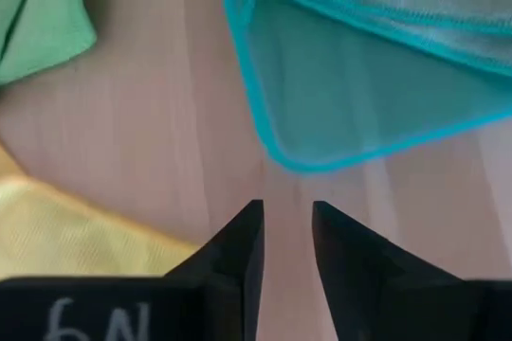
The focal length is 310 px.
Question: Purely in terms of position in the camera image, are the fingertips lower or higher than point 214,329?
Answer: In the camera image, the fingertips appear higher than point 214,329.

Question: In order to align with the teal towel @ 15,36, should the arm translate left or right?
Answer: Pretty sure it's left.

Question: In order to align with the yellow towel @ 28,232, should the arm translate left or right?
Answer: Pretty sure it's left.

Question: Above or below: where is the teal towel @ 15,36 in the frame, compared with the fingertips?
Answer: In the frame, the teal towel @ 15,36 is above the fingertips.

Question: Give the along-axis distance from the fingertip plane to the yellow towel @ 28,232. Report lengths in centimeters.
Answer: That'd be 4.3 centimeters.

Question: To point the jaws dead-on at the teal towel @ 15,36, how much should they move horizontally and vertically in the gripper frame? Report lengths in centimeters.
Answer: Move 14.3 centimeters to the left and 6.6 centimeters up.

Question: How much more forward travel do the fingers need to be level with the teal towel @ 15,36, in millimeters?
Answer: Something like 88 millimeters.

